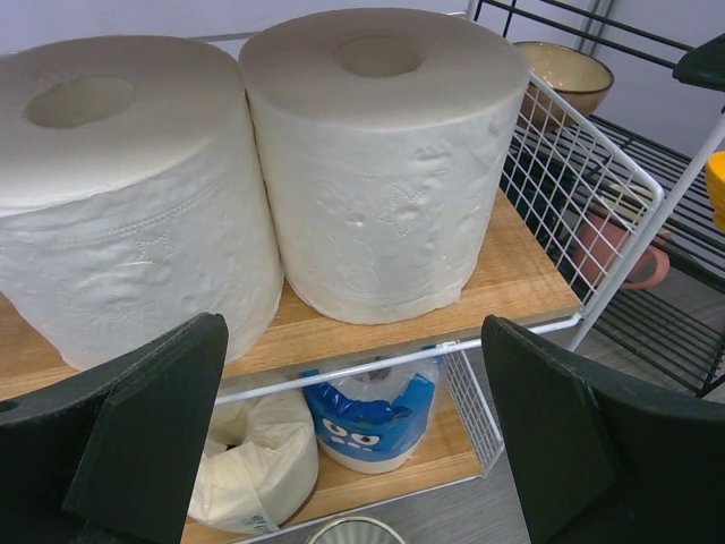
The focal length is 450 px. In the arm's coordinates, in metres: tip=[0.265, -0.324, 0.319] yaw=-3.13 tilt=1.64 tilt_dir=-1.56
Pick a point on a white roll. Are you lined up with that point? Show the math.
White roll: pixel (386, 108)
Going straight down, the gripper lands at: (346, 520)
Error right in the image ≈ 0.008 m
Error up in the image ≈ 0.042 m
Image right, in the arm's axes = (cos(yaw), sin(yaw)) = (cos(-3.13), sin(-3.13)) = (-1.000, -0.012)
Image up, in the arm's axes = (-sin(yaw), cos(yaw)) = (0.012, -1.000)
Move = error right · image right + error up · image up = 0.008 · (-1.000, -0.012) + 0.042 · (0.012, -1.000) = (-0.007, -0.042) m
Goal = tip + move = (0.265, -0.324) + (-0.007, -0.042) = (0.258, -0.366) m
Distance to move = √((-0.007)² + (-0.042)²) = 0.043 m
Lined up (within 0.02 m)? 0.043 ≥ 0.02, so no
